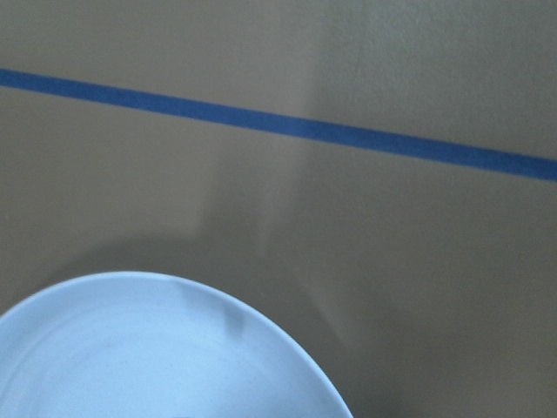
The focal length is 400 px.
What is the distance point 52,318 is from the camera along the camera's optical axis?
203 millimetres

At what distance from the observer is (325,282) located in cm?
20.2

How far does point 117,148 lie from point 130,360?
114 millimetres

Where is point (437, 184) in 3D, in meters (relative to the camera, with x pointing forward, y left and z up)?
(0.195, -0.076, 0.011)

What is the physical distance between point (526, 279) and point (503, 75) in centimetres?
9.7

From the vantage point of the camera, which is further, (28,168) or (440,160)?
(28,168)

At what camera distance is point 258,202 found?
20.8 centimetres

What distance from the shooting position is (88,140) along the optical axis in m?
0.225

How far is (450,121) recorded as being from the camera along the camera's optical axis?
19.5 cm

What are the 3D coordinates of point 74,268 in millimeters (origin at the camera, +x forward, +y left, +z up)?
(224, 114, -34)

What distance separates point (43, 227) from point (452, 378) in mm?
230

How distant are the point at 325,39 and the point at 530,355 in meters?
0.182

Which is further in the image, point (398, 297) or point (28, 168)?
point (28, 168)

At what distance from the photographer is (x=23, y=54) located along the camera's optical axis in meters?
0.232

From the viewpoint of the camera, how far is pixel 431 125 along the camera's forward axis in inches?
7.71

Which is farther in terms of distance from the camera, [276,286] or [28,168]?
[28,168]

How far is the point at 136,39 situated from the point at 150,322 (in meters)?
0.153

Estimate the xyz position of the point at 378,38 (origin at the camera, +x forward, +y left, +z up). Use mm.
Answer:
(201, -49, 84)

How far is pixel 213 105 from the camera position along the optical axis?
21.4 centimetres

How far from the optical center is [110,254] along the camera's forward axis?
221 millimetres

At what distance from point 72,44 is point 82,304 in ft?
0.474
